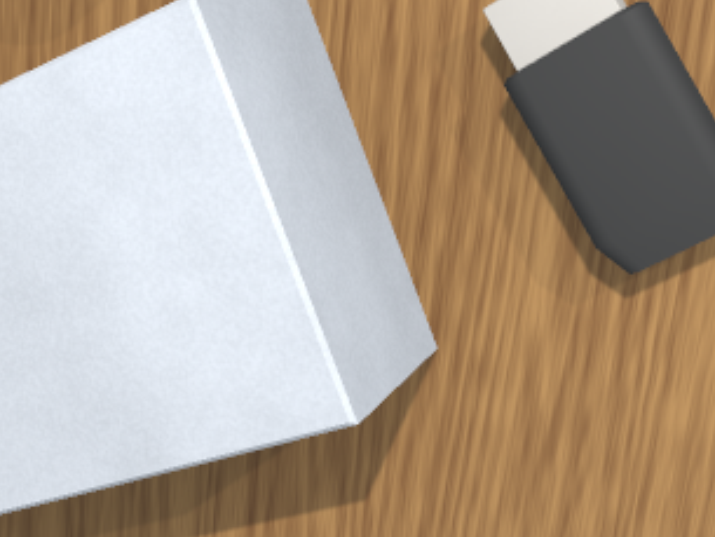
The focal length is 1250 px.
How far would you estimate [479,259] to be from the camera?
0.699 ft

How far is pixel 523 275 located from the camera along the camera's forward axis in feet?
0.692

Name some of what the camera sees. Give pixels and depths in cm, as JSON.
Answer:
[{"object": "box", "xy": [76, 280], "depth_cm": 19.5}, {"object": "plug", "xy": [617, 116], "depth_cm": 18.9}]

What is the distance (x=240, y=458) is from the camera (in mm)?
240

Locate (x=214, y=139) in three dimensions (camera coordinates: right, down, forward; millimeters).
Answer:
(-21, -19, 180)

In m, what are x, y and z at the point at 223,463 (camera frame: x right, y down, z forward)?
(-0.026, 0.038, 0.242)

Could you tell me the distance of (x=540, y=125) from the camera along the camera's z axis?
0.636 ft

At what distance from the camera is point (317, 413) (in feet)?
0.607

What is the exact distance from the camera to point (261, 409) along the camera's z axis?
7.42 inches

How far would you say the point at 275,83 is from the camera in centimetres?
19.2

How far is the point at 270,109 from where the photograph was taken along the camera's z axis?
0.618 ft
